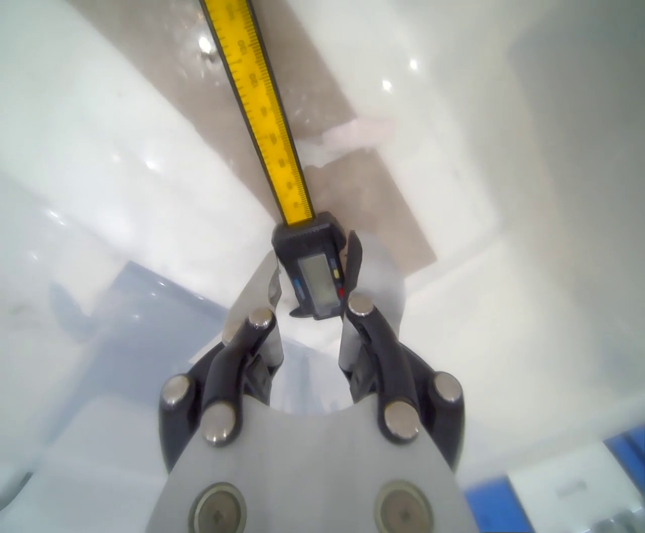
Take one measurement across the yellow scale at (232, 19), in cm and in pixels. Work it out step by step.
Actual size ≈ 1.5 cm
Edges: (244, 114), (280, 101)
Size in pixels = √((280 − 244)² + (114 − 101)²) = 38 px
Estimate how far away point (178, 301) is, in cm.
14.9
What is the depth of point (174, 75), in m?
0.091
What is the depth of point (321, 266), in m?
0.119
